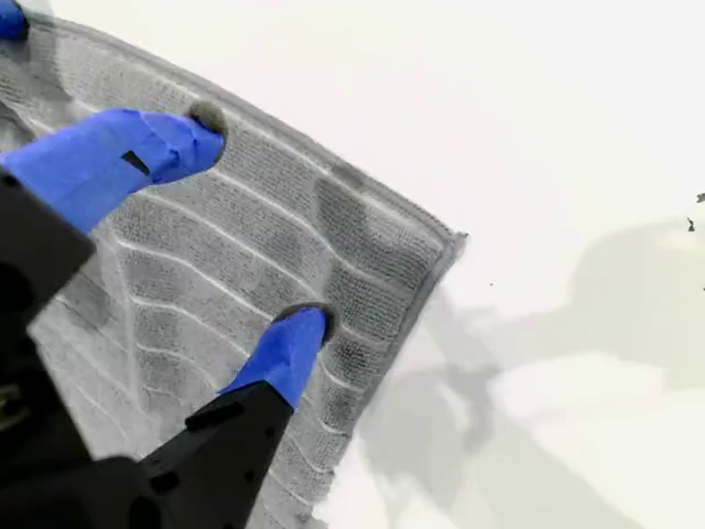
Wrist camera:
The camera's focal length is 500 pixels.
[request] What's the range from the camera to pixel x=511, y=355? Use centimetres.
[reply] 17.3 centimetres, roughly.
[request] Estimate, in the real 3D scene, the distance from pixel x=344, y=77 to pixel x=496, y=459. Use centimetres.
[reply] Approximately 14.9 centimetres.
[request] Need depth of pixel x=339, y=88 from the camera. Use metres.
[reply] Around 0.162 metres.
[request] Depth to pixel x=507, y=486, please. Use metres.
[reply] It's roughly 0.193 metres from the lens.
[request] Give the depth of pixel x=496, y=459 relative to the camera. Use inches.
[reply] Approximately 7.5 inches.
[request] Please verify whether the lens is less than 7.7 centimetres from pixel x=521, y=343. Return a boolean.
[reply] false
